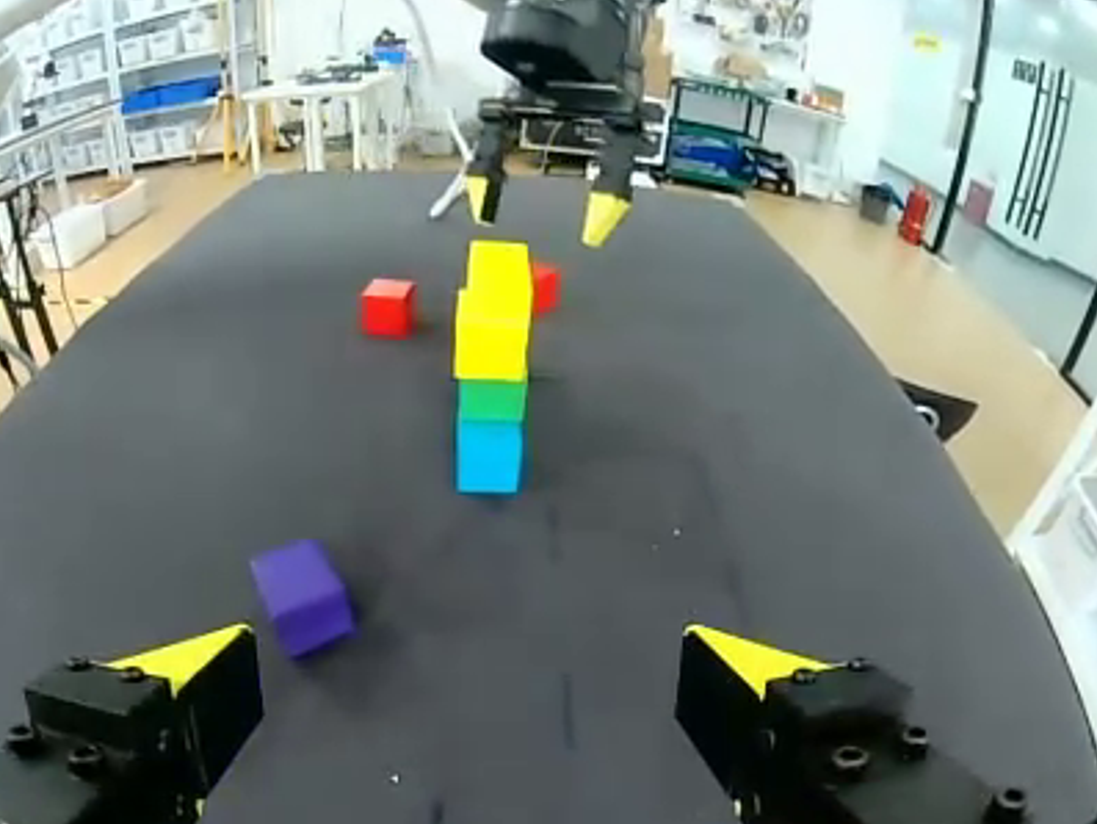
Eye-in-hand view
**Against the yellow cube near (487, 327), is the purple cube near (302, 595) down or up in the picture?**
Down.

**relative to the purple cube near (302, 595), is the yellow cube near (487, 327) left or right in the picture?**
Right.

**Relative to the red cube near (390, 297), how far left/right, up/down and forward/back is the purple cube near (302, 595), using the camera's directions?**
Left by 0.0 inches, down by 5.8 inches, back by 7.3 inches.

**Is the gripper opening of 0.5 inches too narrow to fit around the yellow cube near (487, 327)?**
Yes.

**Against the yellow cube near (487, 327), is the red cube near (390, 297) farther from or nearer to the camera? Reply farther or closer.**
Farther.

